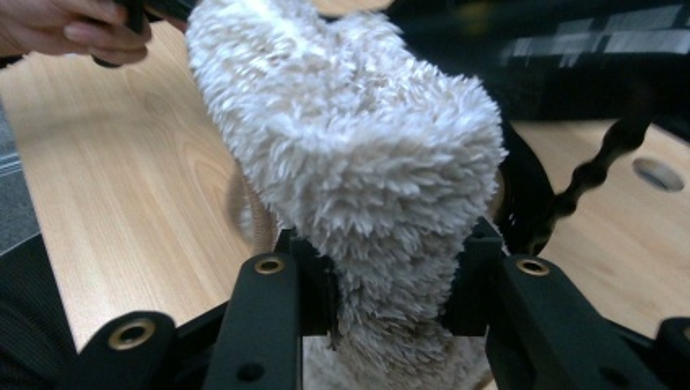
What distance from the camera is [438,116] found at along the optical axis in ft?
0.223

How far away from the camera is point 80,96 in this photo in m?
0.372

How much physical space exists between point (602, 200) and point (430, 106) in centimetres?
36.1

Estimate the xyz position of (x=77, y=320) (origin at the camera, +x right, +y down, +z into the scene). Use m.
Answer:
(-0.174, 0.083, 0.229)

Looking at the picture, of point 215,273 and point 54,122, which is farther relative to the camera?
point 54,122

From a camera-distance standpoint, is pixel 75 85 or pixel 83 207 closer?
pixel 83 207

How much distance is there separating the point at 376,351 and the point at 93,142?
1.181 feet

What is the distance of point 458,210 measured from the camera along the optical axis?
2.77 inches

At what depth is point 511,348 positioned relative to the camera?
0.219 feet

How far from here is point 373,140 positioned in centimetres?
6.5

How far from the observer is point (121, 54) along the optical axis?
274 mm

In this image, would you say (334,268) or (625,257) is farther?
(625,257)

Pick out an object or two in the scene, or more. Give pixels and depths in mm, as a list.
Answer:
- cloth [350,163]: 66 mm

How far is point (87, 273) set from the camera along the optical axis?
251mm

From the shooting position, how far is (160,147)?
0.336 m

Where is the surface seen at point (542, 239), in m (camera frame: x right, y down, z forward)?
(0.146, 0.033, 0.260)

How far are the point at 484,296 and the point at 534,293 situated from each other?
0.016m

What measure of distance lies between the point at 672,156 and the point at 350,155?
498 mm
